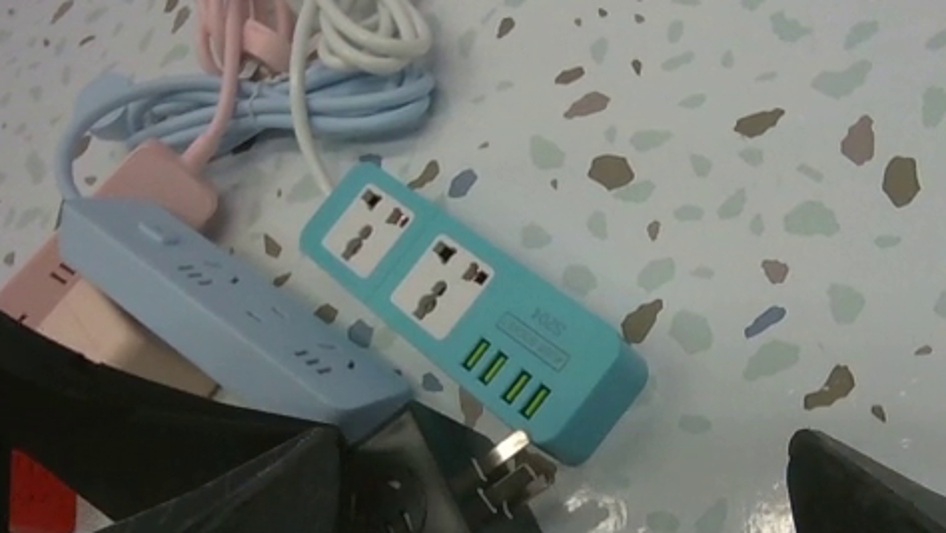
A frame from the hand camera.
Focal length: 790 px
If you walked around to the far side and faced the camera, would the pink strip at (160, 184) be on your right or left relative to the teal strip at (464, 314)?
Right.
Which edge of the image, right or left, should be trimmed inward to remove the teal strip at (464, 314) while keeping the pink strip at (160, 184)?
Right.
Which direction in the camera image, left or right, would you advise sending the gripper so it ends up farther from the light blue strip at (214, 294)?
Right.
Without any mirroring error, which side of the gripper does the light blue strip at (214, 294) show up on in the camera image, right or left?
Left.
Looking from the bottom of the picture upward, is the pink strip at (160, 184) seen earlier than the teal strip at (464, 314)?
No.
